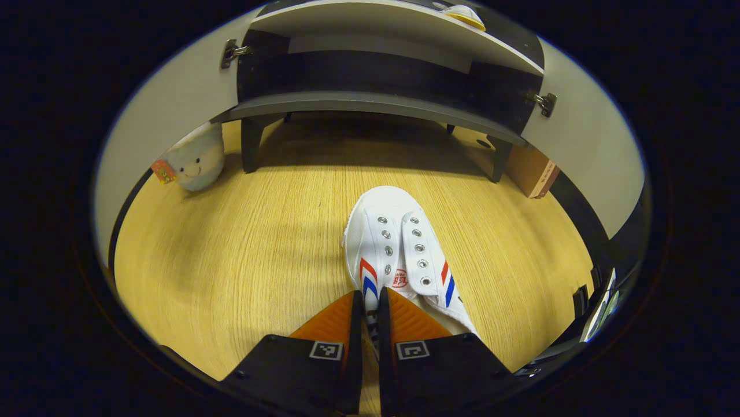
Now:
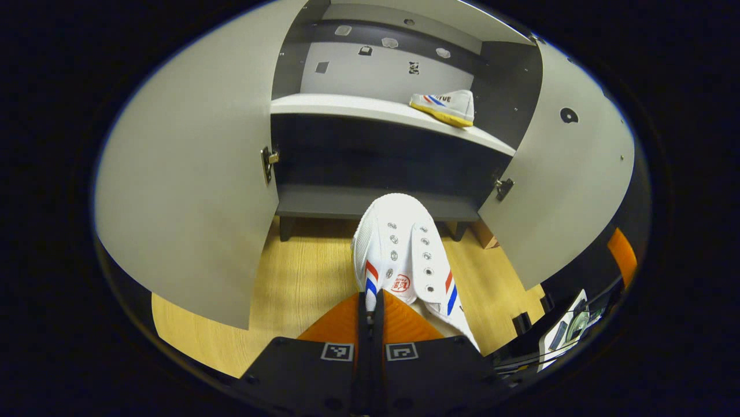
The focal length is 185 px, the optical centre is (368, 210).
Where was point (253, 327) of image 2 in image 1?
[194, 287]
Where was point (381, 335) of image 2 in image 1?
on the gripper
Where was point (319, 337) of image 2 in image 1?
on the gripper
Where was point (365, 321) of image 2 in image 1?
on the gripper
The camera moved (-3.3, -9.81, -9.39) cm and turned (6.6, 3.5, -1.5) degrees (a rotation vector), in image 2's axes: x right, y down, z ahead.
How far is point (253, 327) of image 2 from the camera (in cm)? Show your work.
In image 1: (194, 287)
Lens distortion: too large to triangulate
Depth by eye ≈ 19.0 cm
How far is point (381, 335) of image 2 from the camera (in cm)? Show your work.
In image 1: it moves with the camera, so can't triangulate
Depth by eye ≈ 6.9 cm
